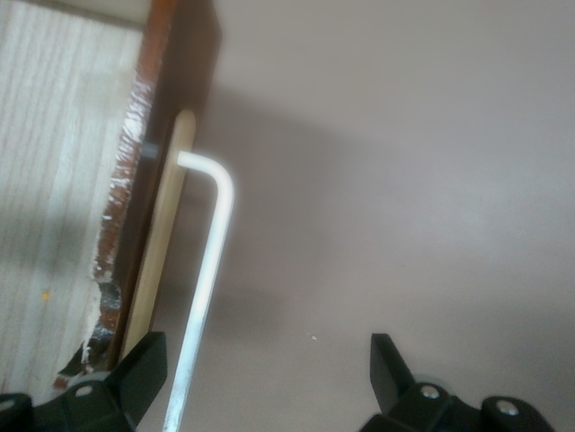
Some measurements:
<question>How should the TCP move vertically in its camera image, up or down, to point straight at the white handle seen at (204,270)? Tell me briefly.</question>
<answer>Go up to aim at the white handle seen at (204,270).</answer>
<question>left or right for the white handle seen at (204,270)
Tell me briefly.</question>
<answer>It's left for the white handle seen at (204,270).</answer>
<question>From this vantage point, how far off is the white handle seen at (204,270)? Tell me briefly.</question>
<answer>It's roughly 148 millimetres from the lens.</answer>
